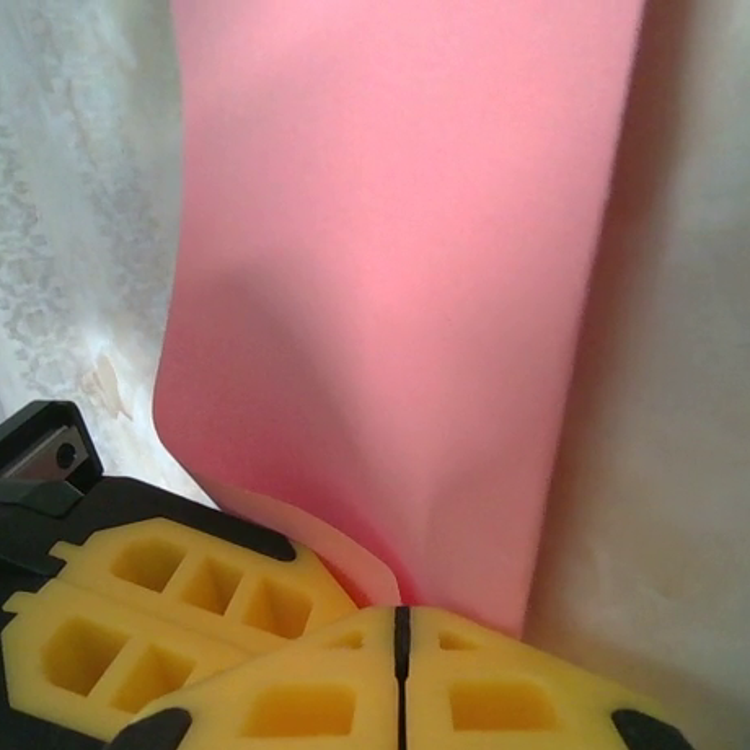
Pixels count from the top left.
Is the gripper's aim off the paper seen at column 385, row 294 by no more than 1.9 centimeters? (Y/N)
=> N
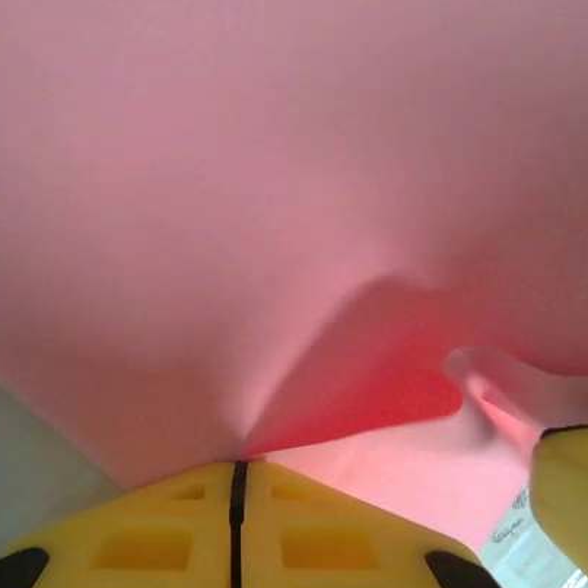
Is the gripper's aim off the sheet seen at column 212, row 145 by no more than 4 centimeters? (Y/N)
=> N
